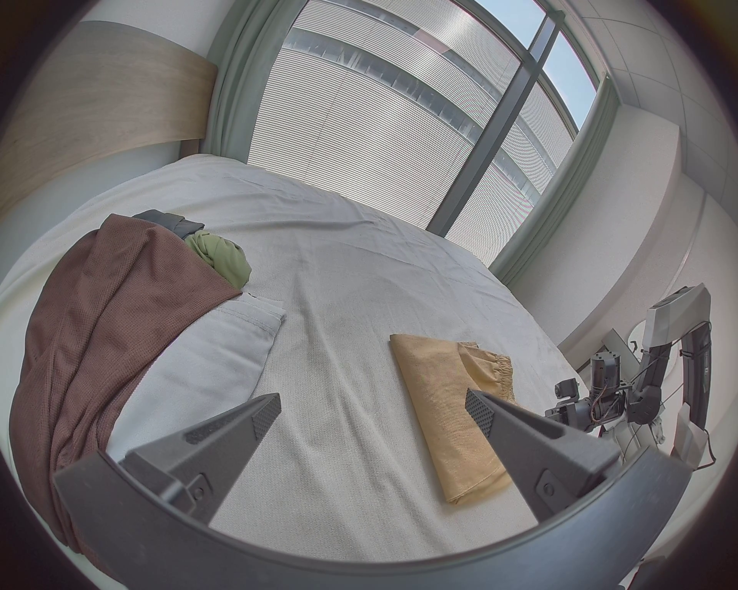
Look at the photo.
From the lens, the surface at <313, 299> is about 33 centimeters away.
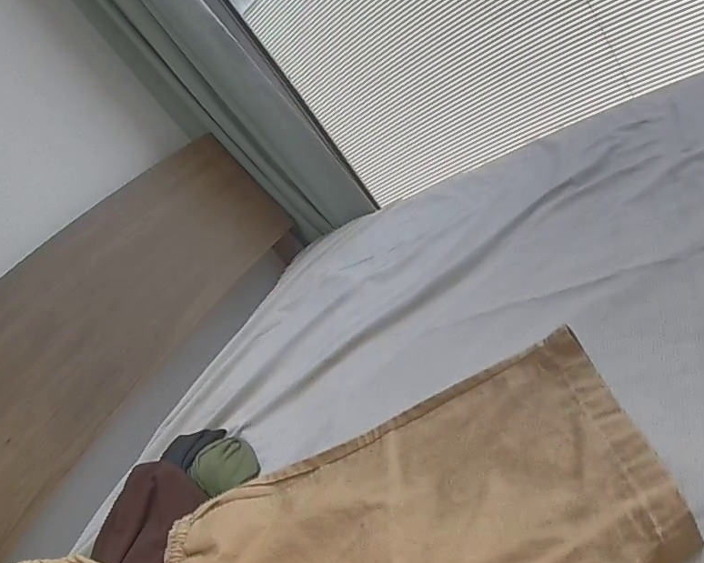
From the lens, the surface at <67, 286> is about 102 centimeters away.
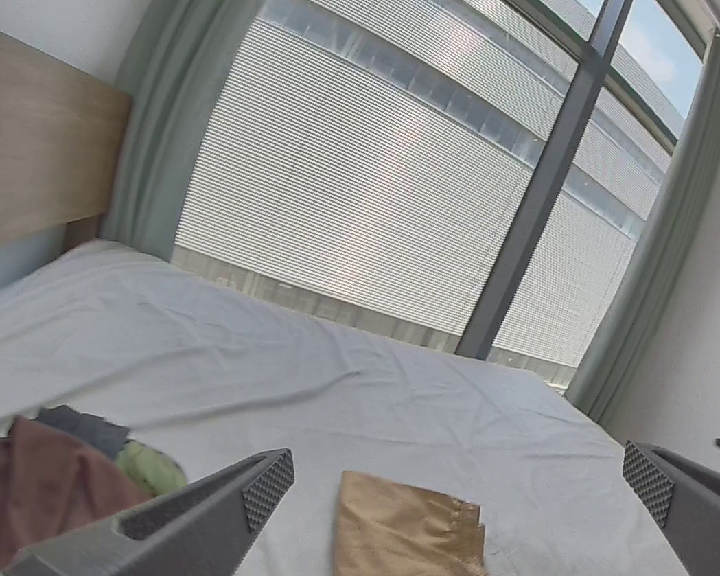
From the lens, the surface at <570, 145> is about 136 centimeters away.
